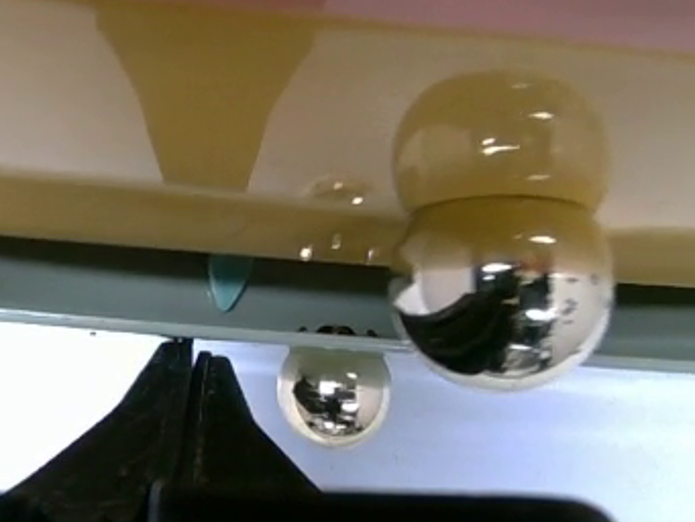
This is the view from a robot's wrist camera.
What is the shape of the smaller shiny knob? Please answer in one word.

Round

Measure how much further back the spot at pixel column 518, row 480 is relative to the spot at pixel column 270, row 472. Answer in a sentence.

Depth difference is 5.5 in.

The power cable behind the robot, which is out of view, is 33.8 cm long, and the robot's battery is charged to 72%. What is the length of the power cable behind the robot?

The power cable is 33.8 cm long.

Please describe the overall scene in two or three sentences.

The photo is a close view of what appears to be furniture with glossy, tan and pale surfaces. Two shiny, reflective knobs project from it, one appearing much larger than the other. Black gripper fingers are visible at the lower left.

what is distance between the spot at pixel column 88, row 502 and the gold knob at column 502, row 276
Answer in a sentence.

It's about 1.9 in.

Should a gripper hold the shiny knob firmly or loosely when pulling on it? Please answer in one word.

Firmly

